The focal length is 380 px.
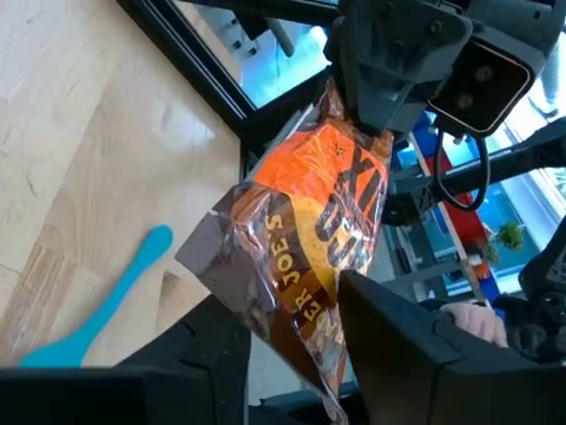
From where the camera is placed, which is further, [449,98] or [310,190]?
[449,98]

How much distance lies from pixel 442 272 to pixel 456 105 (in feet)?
10.737

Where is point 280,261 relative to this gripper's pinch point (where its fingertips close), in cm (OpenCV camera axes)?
(-0.3, -0.7, -0.8)

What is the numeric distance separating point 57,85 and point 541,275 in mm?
574

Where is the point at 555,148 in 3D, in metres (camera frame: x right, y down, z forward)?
(0.375, -0.089, 0.549)

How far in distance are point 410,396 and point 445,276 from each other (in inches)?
138.68

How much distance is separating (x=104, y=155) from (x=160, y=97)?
0.400ft

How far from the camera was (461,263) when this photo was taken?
10.121ft

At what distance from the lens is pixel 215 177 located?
40.6 centimetres

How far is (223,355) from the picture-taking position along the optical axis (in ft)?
0.216

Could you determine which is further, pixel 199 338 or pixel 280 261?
pixel 280 261

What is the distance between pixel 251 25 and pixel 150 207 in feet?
1.654

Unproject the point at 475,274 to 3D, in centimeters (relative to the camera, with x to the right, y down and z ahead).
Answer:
(152.5, 49.3, 312.7)

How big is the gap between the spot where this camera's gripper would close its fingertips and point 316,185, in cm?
3.2

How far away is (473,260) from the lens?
124.19 inches

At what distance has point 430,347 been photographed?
6.3 cm

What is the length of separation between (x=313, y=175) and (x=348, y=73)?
0.074 metres

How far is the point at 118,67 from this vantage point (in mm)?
327

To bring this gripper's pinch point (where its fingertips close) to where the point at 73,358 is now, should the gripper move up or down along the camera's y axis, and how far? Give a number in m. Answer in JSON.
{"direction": "down", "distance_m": 0.056}

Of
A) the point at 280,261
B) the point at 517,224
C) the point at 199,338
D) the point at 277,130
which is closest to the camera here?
the point at 199,338

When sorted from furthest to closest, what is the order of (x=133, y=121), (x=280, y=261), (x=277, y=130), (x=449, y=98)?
(x=277, y=130)
(x=133, y=121)
(x=449, y=98)
(x=280, y=261)

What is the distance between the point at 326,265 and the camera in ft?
0.359

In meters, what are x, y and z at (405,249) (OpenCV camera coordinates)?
(1.104, 0.339, 3.558)

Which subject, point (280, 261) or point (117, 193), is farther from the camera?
point (117, 193)

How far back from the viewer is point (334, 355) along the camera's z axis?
4.09 inches

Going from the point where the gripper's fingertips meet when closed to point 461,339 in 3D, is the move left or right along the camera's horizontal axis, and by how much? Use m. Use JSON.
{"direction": "right", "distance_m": 0.028}

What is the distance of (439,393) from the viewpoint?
0.191 ft
